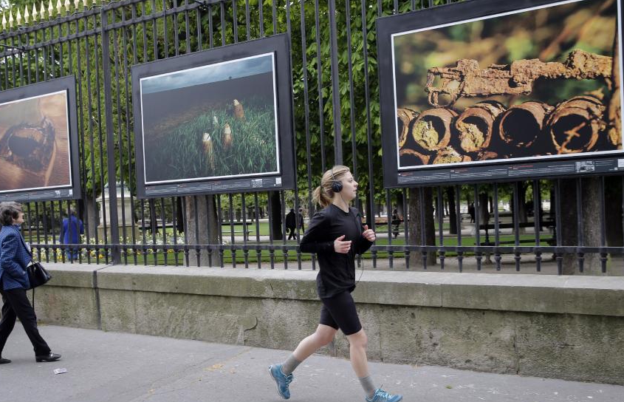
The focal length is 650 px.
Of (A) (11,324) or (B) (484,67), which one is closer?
(B) (484,67)

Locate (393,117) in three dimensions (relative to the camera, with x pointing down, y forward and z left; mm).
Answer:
(-757, 5882, -740)

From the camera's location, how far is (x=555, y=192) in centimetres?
520

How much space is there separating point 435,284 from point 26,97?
20.0 feet

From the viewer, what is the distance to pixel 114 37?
7.67 m

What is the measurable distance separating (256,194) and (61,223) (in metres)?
4.04

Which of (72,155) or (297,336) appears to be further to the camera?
(72,155)

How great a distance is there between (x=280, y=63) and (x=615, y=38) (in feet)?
9.95

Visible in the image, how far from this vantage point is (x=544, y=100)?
5.15m

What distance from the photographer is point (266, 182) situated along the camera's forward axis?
6.58m

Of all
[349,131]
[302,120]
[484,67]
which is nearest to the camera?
[484,67]

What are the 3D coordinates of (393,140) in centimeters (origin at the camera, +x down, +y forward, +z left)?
(-55, 588, -73)

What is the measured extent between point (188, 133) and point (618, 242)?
9822 millimetres

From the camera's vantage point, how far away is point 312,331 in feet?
19.6

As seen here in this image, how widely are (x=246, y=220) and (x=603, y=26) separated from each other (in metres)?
3.72

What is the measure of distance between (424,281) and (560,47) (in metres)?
2.13

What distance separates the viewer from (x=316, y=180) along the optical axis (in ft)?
48.2

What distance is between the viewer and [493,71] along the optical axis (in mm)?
5332

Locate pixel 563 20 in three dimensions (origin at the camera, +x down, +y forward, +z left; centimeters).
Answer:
(-139, 504, -194)

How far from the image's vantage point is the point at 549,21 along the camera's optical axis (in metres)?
5.09

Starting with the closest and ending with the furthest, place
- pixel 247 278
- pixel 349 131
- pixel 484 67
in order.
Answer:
pixel 484 67, pixel 247 278, pixel 349 131

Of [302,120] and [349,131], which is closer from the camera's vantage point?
[349,131]

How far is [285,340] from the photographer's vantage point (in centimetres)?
619
